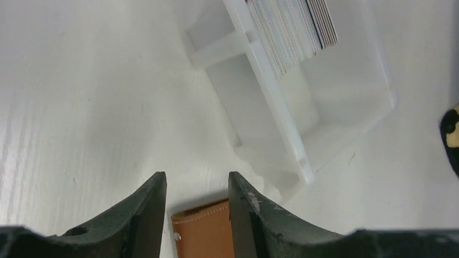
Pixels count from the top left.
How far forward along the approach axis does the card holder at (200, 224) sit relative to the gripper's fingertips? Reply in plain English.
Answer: Something like 0.4 inches.
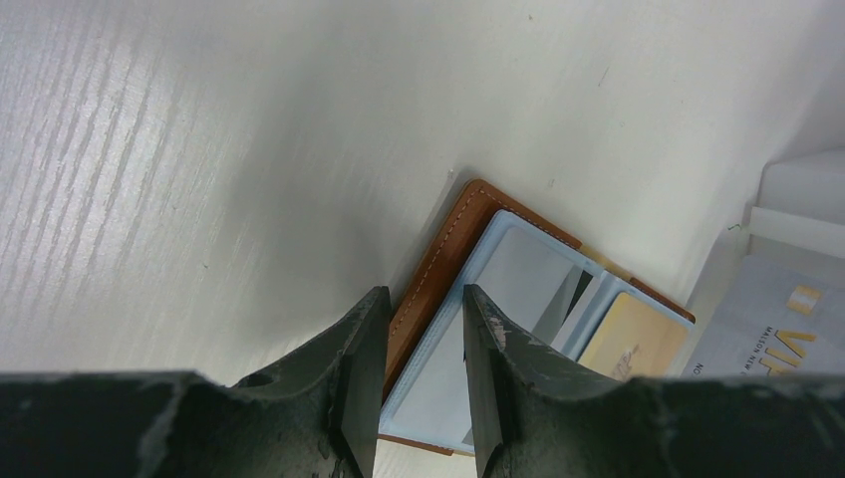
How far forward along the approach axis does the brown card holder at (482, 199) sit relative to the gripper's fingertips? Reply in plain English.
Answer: Something like 0.9 inches.
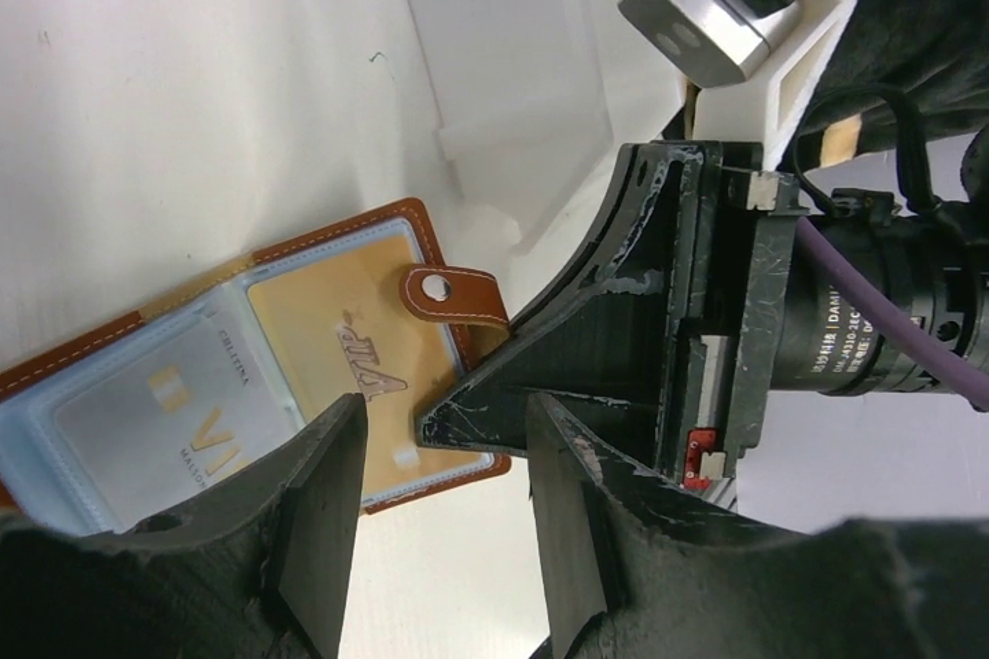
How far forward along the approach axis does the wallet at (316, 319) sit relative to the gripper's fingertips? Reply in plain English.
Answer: Something like 1.8 inches.
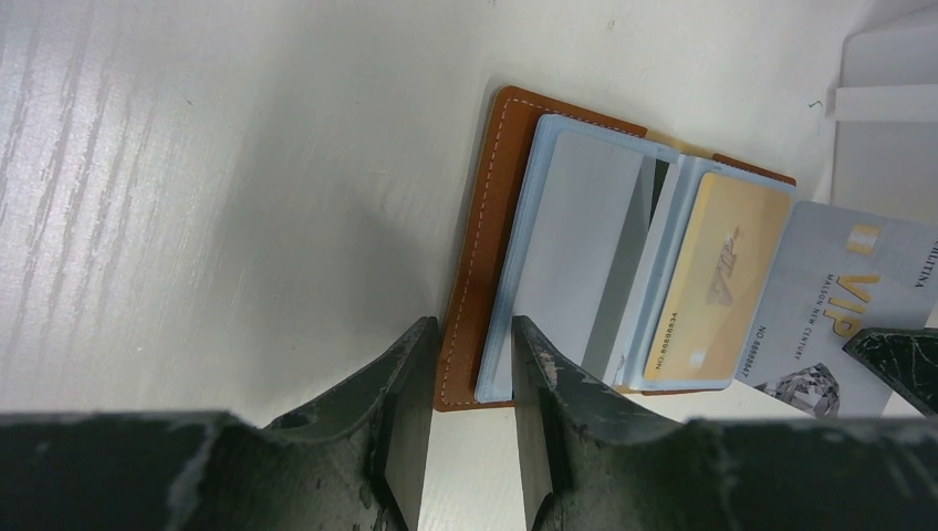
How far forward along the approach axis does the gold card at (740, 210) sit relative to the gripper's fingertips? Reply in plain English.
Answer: Something like 2.0 inches.
